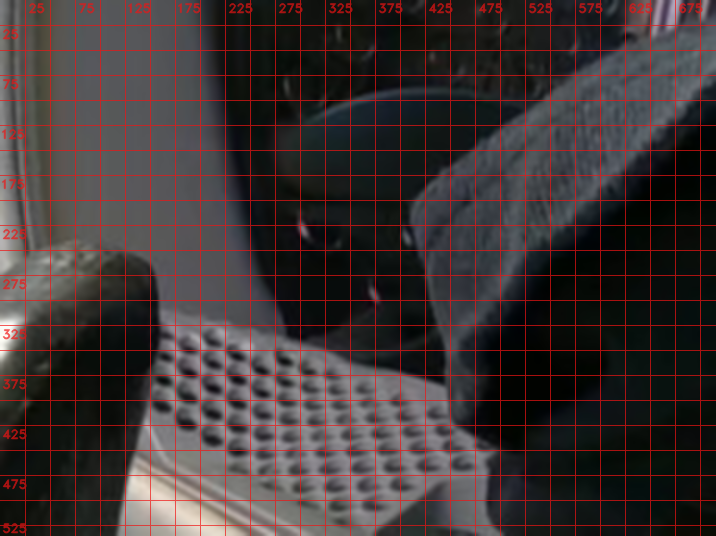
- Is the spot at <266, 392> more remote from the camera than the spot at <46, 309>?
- Yes.
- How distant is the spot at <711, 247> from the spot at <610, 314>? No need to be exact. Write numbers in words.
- Thirteen millimetres.
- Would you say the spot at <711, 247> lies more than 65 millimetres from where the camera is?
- Yes.
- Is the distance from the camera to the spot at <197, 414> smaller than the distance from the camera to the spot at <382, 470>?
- No.
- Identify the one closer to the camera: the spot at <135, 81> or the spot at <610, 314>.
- The spot at <610, 314>.
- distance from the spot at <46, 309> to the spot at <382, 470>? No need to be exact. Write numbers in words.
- One hundred twenty millimetres.
